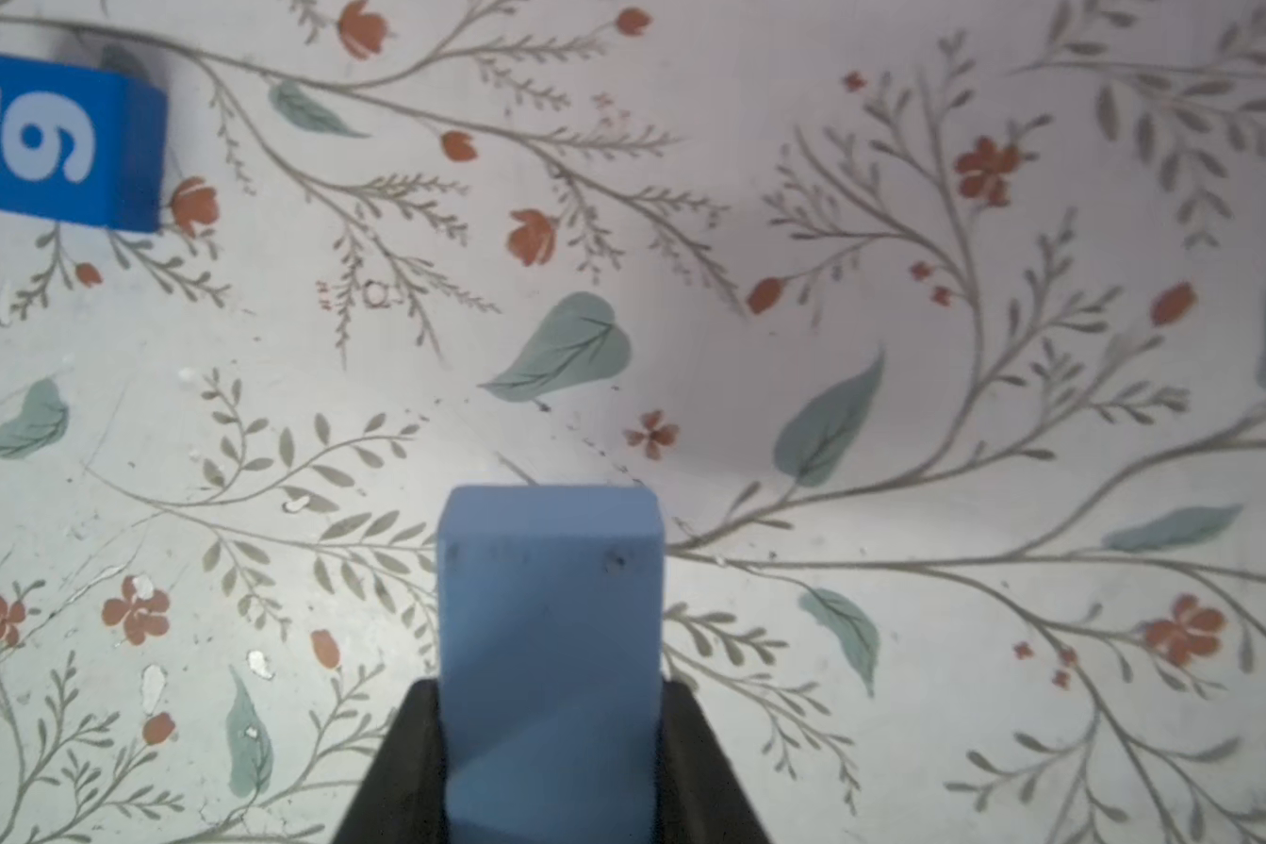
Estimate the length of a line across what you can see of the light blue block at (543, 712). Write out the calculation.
True span ≈ 2.8 cm
Opposite edges: (440, 712), (658, 712)
Span in pixels = 658 - 440 = 218 px
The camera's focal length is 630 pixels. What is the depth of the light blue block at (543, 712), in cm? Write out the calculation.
Distance from the camera = focal length · true span / span in pixels = 630 · 2.8 / 218 = 8.1 cm
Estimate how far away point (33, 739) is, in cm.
16.2
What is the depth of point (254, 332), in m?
0.147
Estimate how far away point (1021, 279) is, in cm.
13.5
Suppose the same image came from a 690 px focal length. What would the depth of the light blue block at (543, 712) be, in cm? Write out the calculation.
Distance from the camera = focal length · true span / span in pixels = 690 · 2.8 / 218 = 8.9 cm
